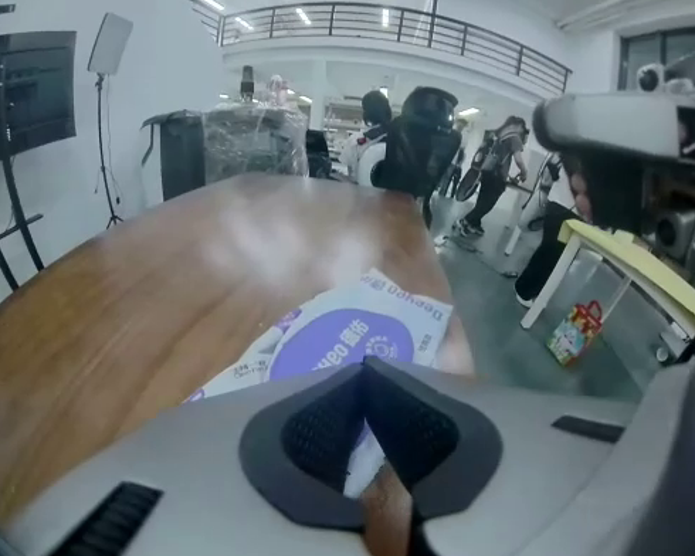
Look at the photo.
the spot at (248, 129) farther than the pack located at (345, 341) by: 777mm
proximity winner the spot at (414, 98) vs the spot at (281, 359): the spot at (281, 359)
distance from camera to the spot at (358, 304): 176mm
